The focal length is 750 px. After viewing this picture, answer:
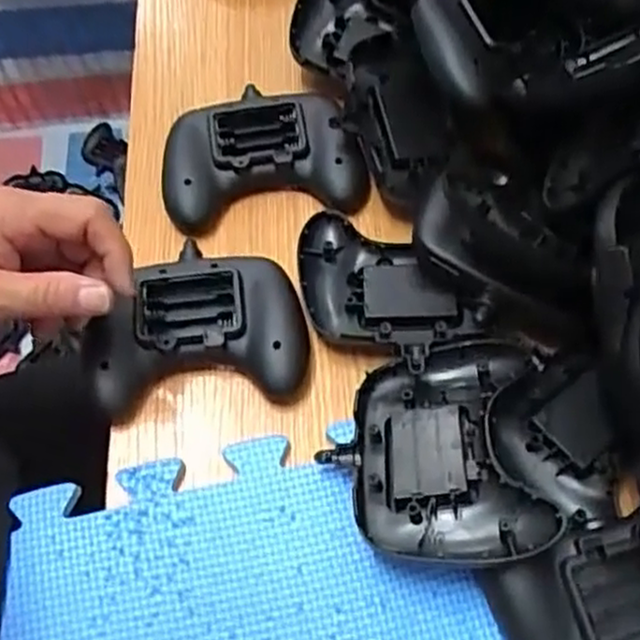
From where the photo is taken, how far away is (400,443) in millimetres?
369

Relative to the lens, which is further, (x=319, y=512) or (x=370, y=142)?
(x=370, y=142)

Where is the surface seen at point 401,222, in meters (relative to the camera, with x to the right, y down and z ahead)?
(0.049, -0.058, 0.452)

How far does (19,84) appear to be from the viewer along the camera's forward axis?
1336mm

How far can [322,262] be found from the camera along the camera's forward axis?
0.45 meters

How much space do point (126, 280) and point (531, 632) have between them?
248 millimetres

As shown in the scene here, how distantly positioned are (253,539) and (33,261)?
168 mm

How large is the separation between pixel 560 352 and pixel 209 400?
0.19m

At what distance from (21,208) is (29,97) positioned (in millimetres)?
1134

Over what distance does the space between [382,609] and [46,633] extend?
15.8 cm

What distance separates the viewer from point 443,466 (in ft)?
1.16

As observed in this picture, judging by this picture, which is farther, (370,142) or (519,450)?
(370,142)

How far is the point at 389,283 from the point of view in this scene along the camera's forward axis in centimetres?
42.6

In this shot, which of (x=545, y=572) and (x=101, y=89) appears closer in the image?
(x=545, y=572)

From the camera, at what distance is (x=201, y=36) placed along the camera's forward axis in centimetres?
54.3

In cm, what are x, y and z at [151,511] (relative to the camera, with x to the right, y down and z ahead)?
(-8.4, 9.6, 37.2)

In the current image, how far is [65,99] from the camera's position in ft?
4.46

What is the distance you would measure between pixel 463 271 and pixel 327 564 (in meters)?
0.17

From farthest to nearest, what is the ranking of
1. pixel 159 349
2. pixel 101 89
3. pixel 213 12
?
pixel 101 89 > pixel 213 12 > pixel 159 349

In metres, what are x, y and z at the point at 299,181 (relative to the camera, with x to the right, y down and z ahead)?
(-0.012, -0.084, 0.465)

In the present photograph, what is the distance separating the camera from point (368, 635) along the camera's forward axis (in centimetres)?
33.9

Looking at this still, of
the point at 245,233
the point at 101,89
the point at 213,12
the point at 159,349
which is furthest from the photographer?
the point at 101,89

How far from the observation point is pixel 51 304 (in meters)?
0.34
